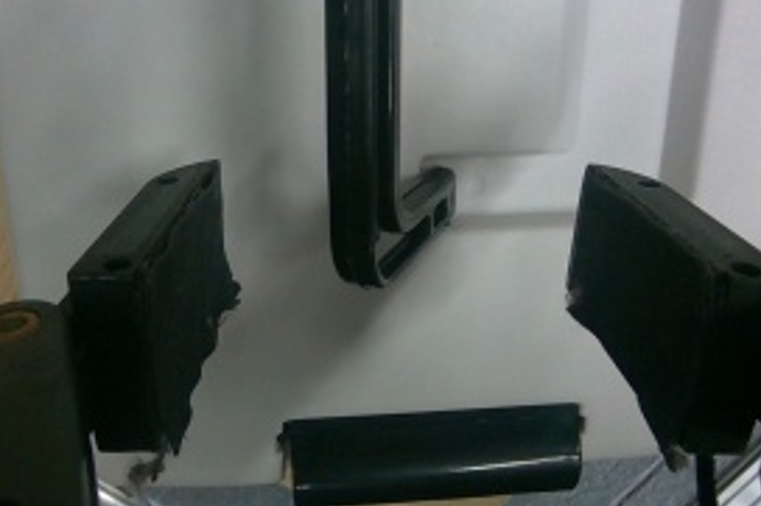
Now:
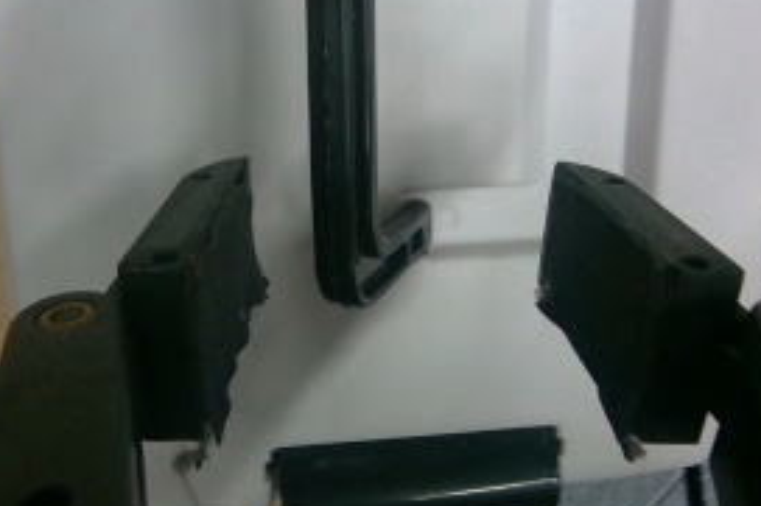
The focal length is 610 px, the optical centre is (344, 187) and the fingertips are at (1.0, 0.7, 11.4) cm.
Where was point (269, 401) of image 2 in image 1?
[283, 375]
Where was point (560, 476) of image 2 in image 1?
[581, 454]
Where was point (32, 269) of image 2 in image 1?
[32, 243]
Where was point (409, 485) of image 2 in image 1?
[425, 459]
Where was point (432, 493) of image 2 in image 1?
[448, 468]
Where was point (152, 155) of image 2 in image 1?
[158, 141]
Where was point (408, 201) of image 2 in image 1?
[431, 168]
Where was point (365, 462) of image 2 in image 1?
[379, 436]
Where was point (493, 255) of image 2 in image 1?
[522, 227]
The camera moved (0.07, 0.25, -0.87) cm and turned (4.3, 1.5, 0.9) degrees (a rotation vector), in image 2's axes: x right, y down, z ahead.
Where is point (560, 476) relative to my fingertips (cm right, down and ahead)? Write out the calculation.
Match in image 1: (581, 454)
Lens distortion: small
With the camera's turn undone = (581, 454) rotated by (-4.3, -1.5, -0.9) degrees = (576, 504)
Shift in y = 504 - 476 = 28 px
Pixels from centre = 504 - 187 = 317 px
Depth = (focal length * move down - pixels from centre * move ahead) / shift = (610 * 0.25 - 317 * (-0.87)) / 28 = (152.5 - (-275.79)) / 28 = 428.29 / 28 = 15.3 cm
Right of the camera = (x - centre x) * depth / focal length = (560 - 344) * 15.3 / 610 = 5.4 cm
Down from the camera = (y - centre y) * depth / focal length = (476 - 187) * 15.3 / 610 = 7.2 cm
Offset = (right, down, depth) - fingertips = (5.4, 7.2, 15.3) - (1.0, 0.7, 11.4) = (4.4, 6.5, 3.9) cm
Would closing now pinch that exact spot? no
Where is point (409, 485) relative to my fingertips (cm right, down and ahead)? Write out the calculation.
Match in image 1: (425, 459)
Lens distortion: small
With the camera's turn undone = (425, 459) rotated by (-4.3, -1.5, -0.9) degrees = (416, 514)
Shift in y = 514 - 485 = 29 px
Pixels from centre = 514 - 187 = 327 px
Depth = (focal length * move down - pixels from centre * move ahead) / shift = (610 * 0.25 - 327 * (-0.87)) / 29 = (152.5 - (-284.49)) / 29 = 436.99 / 29 = 15.1 cm
Right of the camera = (x - centre x) * depth / focal length = (409 - 344) * 15.1 / 610 = 1.6 cm
Down from the camera = (y - centre y) * depth / focal length = (485 - 187) * 15.1 / 610 = 7.4 cm
Offset = (right, down, depth) - fingertips = (1.6, 7.4, 15.1) - (1.0, 0.7, 11.4) = (0.6, 6.7, 3.7) cm
Would closing now pinch that exact spot? no
